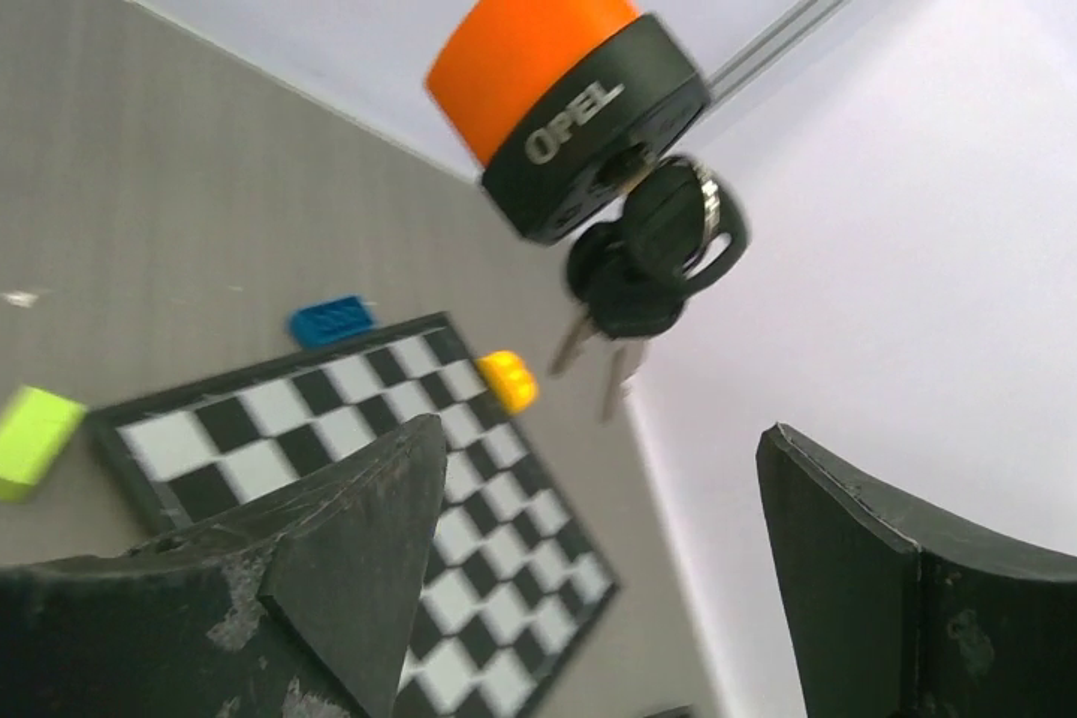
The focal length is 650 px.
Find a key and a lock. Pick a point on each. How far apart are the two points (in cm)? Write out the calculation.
Key: at (681, 210), depth ≈ 11.7 cm
Lock: at (567, 86), depth ≈ 11.4 cm
Difference across the image ≈ 3.0 cm
Depth difference = 11.7 - 11.4 = 0.3 cm
Distance = √(difference across the image² + depth difference²) = √(3.0² + 0.3²) = 3.0 cm
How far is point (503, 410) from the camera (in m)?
0.61
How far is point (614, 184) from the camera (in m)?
0.13
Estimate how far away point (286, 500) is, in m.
0.09
